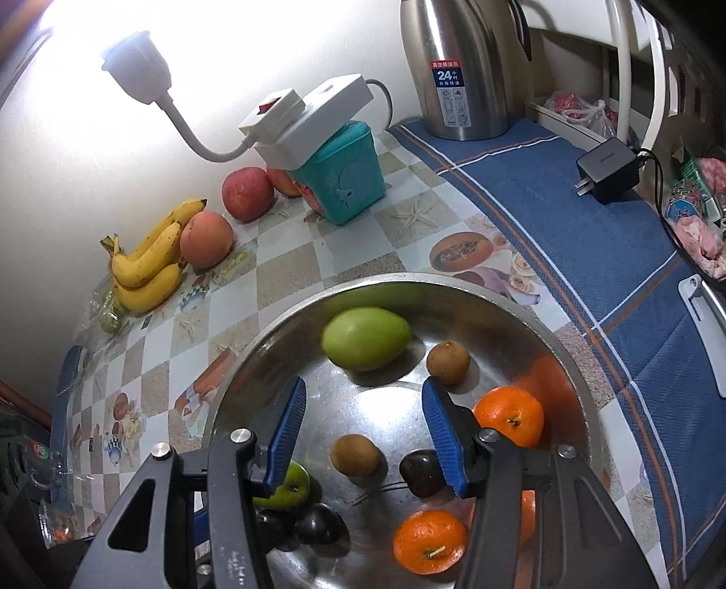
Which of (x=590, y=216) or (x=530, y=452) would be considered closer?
(x=530, y=452)

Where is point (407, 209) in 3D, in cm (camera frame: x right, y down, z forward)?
(4.4, -9.9, 25.4)

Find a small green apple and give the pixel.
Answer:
(286, 487)

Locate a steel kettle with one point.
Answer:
(463, 68)

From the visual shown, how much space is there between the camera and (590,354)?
0.435ft

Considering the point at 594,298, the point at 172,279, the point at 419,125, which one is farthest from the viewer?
the point at 419,125

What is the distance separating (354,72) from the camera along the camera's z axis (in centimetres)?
30.0

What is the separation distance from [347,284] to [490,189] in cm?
18.0

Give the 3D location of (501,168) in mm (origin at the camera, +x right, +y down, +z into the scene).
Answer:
(153, -157, 249)

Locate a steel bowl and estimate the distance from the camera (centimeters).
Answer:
(586, 408), 9.6 centimeters

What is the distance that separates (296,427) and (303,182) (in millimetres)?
219

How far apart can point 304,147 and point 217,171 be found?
253 mm

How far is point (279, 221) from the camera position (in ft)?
1.045

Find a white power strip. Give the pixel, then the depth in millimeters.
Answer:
[309, 118], 178 millimeters

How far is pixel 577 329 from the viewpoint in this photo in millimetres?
145

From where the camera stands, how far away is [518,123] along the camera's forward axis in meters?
0.298

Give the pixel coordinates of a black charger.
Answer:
(608, 170)

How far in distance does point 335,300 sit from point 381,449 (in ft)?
0.329

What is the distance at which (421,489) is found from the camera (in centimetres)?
12.0

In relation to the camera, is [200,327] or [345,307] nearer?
[345,307]

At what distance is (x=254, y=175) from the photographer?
31.4 cm

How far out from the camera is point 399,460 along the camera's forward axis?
14.6 centimetres
